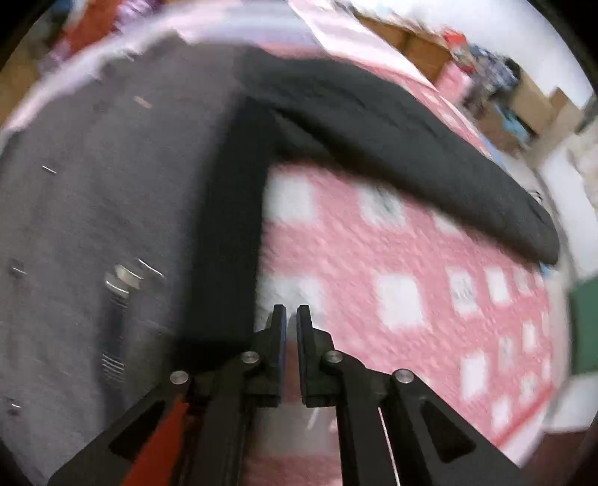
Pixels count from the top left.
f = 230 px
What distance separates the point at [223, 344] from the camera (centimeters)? around 10.4 cm
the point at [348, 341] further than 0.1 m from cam yes
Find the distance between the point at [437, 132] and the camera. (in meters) around 0.179 m
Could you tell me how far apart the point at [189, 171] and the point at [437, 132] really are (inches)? around 9.1 in
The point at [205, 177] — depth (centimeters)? around 12.8 cm
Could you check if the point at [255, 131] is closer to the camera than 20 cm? yes
